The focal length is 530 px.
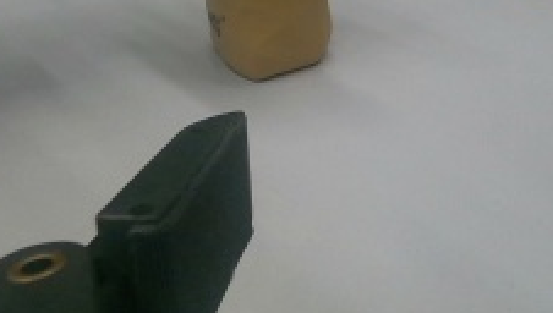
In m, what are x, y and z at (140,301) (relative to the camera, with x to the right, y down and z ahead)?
(-0.016, 0.018, 0.071)

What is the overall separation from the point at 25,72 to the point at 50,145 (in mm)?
88

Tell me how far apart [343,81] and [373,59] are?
0.105ft

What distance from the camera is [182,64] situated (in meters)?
0.351

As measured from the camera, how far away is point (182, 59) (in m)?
0.357

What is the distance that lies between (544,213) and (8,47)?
35.4 centimetres

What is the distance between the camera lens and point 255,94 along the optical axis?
317mm

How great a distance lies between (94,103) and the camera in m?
0.325

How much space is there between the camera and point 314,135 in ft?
0.923

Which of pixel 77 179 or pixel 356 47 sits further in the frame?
pixel 356 47

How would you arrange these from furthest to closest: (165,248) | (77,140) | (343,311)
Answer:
(77,140) > (343,311) > (165,248)

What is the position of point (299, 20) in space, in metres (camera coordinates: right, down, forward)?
(0.014, -0.079, 0.305)

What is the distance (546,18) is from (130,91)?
28.8 centimetres

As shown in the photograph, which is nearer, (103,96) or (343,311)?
(343,311)

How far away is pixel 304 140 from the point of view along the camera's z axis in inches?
10.97

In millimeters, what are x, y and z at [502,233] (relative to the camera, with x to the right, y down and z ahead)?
(95, 33, 216)

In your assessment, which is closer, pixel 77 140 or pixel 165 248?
pixel 165 248

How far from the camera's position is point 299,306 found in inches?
8.04

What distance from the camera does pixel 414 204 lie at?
0.772 feet

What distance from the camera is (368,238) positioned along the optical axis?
0.736 feet

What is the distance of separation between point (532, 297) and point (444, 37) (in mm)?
206

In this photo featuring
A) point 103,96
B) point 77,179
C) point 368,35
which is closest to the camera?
point 77,179

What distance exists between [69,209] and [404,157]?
15.6cm
